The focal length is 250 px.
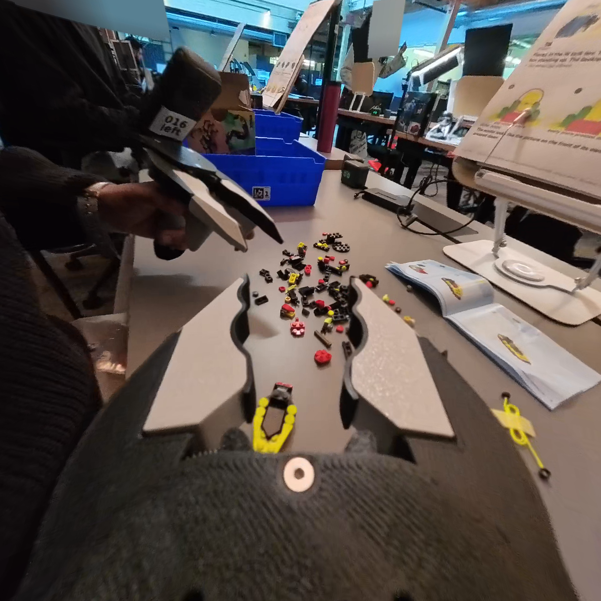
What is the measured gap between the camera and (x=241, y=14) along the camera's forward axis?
480.0 centimetres

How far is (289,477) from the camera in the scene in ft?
0.167

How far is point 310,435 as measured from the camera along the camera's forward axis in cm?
20.3

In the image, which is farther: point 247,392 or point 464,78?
point 464,78

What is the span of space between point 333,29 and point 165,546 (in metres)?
1.921

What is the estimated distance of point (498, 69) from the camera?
1.500 metres

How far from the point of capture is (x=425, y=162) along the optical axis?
12.750ft

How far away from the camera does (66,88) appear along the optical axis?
71.8cm

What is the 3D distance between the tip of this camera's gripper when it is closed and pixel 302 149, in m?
0.607

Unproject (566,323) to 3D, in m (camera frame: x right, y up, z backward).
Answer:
(0.368, -0.031, -0.349)

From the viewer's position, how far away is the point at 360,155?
10.718ft

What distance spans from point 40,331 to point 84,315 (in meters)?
1.304

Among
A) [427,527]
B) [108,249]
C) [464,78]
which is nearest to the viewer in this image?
[427,527]

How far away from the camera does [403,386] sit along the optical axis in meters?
0.072

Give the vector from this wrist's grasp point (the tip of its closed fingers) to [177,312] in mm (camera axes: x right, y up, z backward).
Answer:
(-142, -29, -138)

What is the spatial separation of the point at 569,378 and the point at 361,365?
337mm

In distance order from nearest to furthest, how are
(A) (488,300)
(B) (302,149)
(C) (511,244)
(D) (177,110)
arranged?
1. (D) (177,110)
2. (A) (488,300)
3. (C) (511,244)
4. (B) (302,149)

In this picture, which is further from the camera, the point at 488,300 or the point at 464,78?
the point at 464,78

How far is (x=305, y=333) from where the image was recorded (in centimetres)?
28.7

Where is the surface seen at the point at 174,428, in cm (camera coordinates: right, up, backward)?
(-3.1, -3.1, -6.2)

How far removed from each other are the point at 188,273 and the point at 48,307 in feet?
4.450

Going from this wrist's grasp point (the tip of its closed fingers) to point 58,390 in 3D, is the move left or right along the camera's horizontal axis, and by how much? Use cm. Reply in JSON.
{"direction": "left", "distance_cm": 16.6}

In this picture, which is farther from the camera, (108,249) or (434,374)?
(108,249)

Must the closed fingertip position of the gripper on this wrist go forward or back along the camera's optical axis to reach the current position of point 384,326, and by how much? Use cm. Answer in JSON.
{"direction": "back", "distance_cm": 5.8}

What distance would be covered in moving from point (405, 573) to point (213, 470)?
3.6cm

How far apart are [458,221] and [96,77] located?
1.146 m

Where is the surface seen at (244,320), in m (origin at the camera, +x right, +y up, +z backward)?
(-0.024, -0.009, -0.107)
